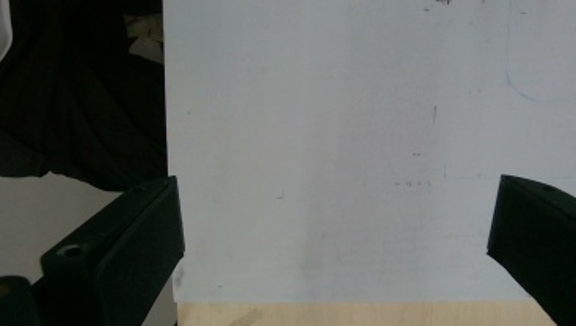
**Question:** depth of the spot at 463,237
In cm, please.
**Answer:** Around 31.2cm.

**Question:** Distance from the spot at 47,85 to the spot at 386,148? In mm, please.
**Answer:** Close to 387mm.

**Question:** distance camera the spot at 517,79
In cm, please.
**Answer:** 29.7cm.

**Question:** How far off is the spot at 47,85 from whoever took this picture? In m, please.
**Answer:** Depth: 0.405m.

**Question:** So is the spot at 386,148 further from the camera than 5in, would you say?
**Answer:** yes

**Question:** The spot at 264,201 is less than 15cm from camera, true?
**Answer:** no

